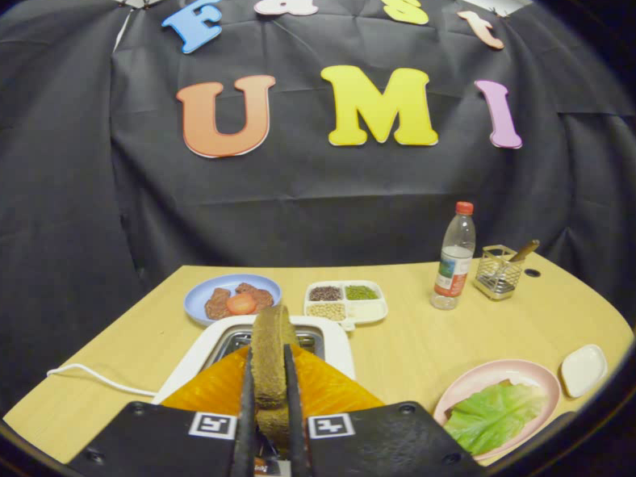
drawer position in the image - not in frame
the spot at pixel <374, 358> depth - 35cm
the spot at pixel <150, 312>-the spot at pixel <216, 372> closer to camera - the spot at pixel <216, 372>
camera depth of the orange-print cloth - not in this picture
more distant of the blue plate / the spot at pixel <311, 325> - the blue plate
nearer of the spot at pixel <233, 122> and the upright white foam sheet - not in frame
